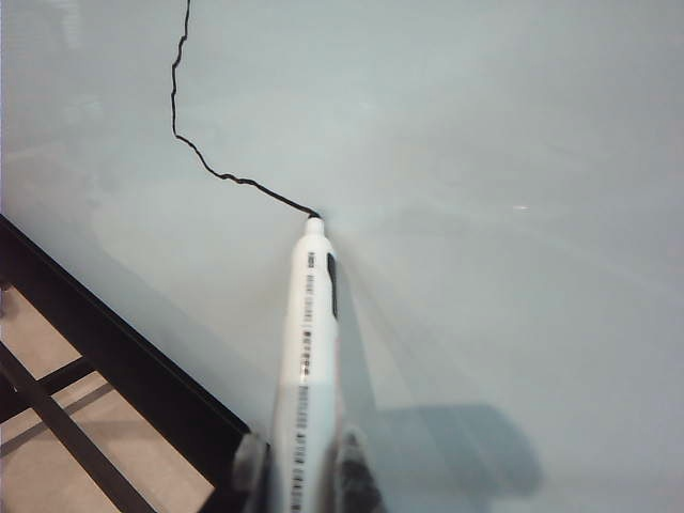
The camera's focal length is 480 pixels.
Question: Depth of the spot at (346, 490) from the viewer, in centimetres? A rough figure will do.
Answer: 8

